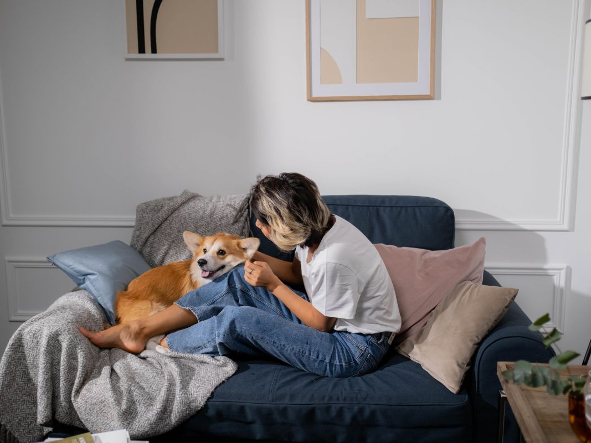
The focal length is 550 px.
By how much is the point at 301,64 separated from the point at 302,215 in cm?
105

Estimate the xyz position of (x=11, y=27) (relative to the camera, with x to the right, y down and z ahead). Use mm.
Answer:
(-1320, -901, 2514)

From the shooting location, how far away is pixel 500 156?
7.99 ft

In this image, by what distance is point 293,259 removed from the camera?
213cm

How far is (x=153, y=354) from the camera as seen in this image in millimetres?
1838

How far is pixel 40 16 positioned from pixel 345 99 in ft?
4.79

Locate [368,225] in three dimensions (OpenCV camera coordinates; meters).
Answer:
(0.30, 0.01, 2.24)

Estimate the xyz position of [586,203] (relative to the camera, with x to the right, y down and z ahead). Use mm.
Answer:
(1284, -79, 2428)

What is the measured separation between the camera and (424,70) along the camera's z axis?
238cm

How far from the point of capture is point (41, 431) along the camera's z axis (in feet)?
5.56

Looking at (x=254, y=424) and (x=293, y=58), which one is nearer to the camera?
(x=254, y=424)

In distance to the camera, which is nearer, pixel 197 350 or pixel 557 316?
pixel 197 350

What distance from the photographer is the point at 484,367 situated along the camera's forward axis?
5.38ft

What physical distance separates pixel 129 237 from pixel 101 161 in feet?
1.28

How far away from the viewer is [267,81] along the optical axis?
2477 mm

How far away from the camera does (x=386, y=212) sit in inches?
89.0

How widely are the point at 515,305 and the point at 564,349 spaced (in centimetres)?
76

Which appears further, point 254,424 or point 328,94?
point 328,94

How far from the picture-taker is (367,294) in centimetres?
175

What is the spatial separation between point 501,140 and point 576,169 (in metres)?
0.34

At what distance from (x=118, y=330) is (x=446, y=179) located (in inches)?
60.5
